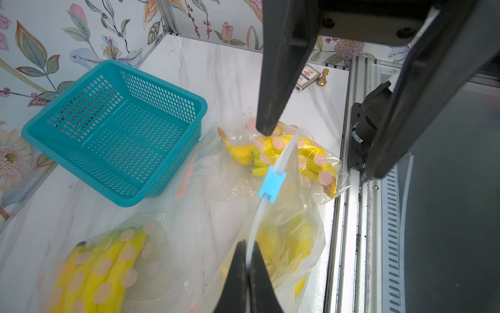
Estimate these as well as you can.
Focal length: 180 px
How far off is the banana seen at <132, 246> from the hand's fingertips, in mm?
321mm
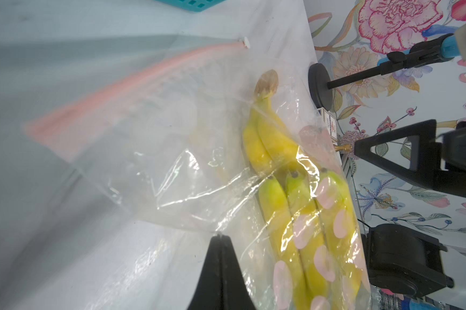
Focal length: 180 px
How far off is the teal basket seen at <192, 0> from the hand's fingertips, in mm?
188mm
